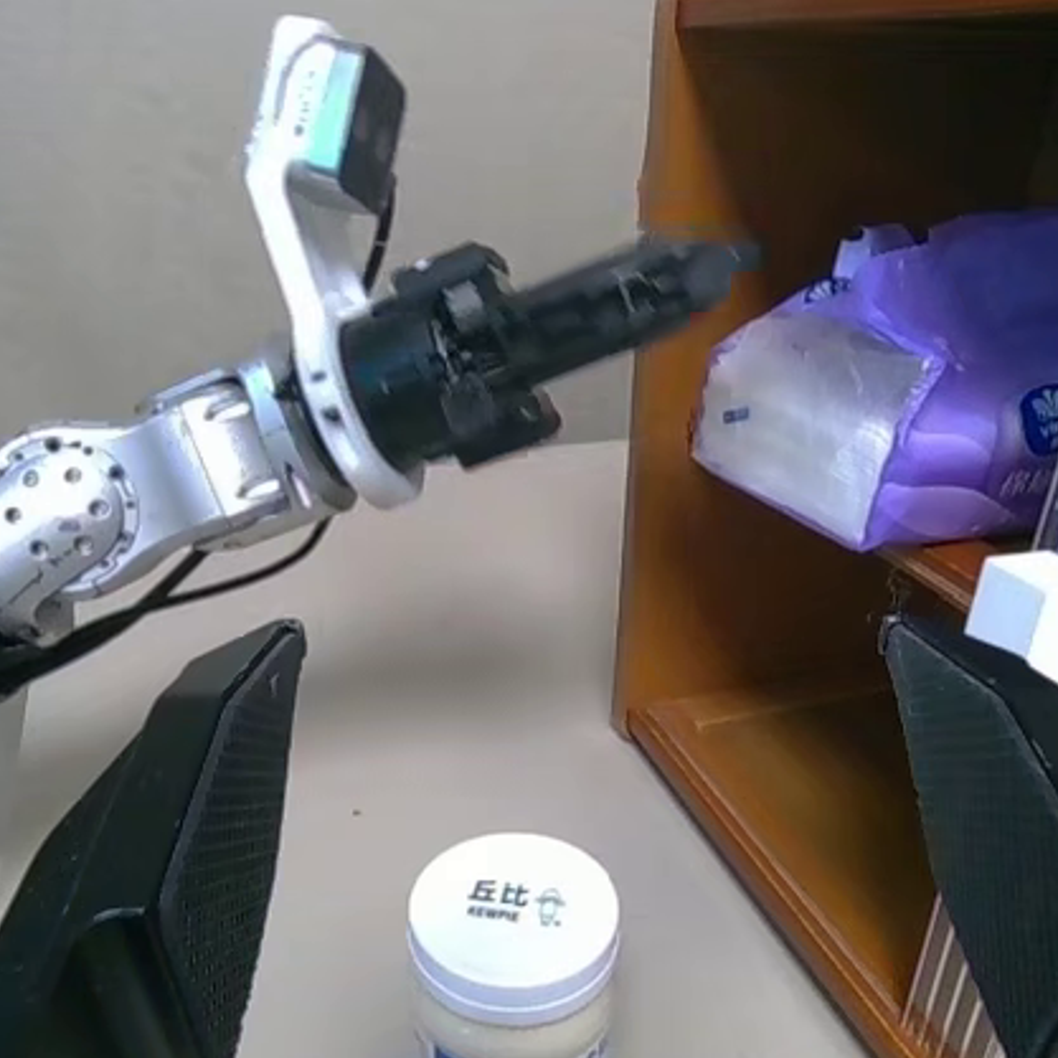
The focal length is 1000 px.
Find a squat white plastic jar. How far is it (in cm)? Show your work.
Pixel: (513, 912)
Edge pixels: (412, 965), (615, 965)
Apparent span = 615 - 412 = 203 px
True span ≈ 4.8 cm
Depth = focal length * true span / apparent span = 1000 * 4.8 / 203 = 23.6 cm
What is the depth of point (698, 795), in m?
0.39
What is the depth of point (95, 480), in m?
0.29
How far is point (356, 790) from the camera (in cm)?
41.8
